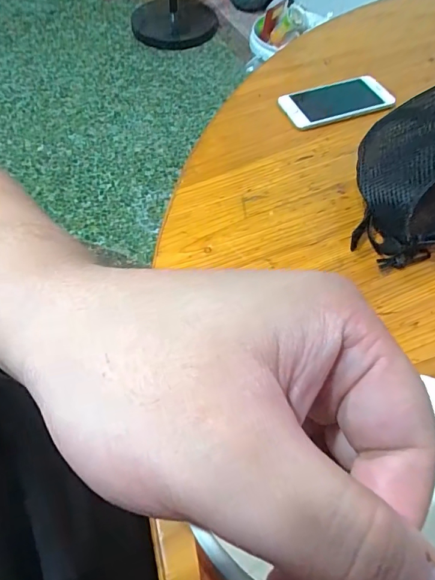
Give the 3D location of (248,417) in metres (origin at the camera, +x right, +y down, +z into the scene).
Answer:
(0.007, 0.027, 0.088)

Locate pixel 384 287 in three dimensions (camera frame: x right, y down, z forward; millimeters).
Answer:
(152, -2, 380)

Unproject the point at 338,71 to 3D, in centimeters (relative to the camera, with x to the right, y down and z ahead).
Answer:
(16.2, -29.2, 55.8)

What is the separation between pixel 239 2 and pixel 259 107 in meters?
1.905

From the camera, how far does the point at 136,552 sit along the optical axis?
0.219 meters

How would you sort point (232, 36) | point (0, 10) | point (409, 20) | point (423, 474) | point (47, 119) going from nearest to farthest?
point (423, 474)
point (409, 20)
point (47, 119)
point (232, 36)
point (0, 10)

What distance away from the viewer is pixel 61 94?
1785 mm

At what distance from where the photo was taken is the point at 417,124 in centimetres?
39.6

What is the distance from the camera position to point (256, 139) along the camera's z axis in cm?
48.5

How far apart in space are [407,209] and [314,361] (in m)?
0.311

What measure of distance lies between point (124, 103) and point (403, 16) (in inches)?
54.58

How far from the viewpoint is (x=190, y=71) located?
1.802 m

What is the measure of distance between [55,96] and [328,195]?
1.727m

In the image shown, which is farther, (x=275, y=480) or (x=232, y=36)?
(x=232, y=36)

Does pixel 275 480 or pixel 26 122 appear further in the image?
pixel 26 122

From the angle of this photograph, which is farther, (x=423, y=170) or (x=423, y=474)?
(x=423, y=170)

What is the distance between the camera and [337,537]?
0.081m

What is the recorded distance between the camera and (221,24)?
1.850 meters

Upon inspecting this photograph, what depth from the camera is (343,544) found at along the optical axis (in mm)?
81

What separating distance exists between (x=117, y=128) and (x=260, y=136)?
134.9cm

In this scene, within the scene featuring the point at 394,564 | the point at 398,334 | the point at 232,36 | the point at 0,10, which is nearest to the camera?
the point at 394,564

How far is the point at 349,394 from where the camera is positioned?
10.9 cm

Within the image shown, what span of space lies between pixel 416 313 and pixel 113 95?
1.761 metres
